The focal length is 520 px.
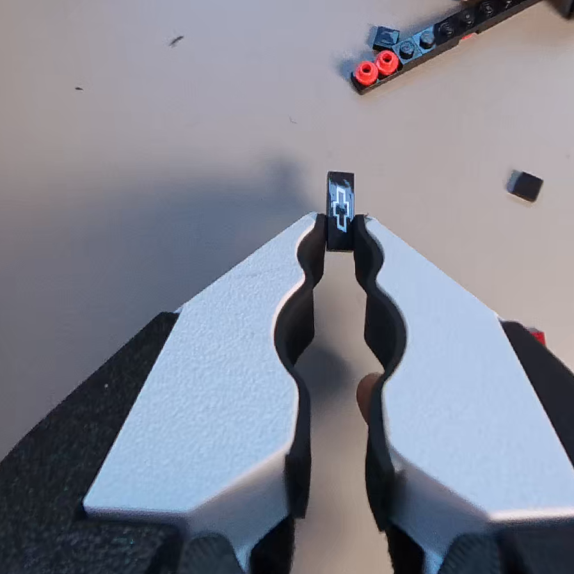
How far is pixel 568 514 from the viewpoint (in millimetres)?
61

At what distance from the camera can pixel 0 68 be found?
193 millimetres

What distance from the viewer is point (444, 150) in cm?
17.0

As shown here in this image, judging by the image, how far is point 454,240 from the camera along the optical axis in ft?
0.55

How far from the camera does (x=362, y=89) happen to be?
17.2cm

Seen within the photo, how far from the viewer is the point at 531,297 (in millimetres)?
161

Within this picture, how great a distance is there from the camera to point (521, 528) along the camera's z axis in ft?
0.20

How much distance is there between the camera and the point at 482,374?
0.263 feet

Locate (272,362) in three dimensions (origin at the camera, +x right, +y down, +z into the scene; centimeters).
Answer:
(-0.1, 1.2, 8.6)

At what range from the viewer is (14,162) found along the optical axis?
0.19m

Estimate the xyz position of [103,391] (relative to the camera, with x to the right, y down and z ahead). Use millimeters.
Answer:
(-27, 16, 84)
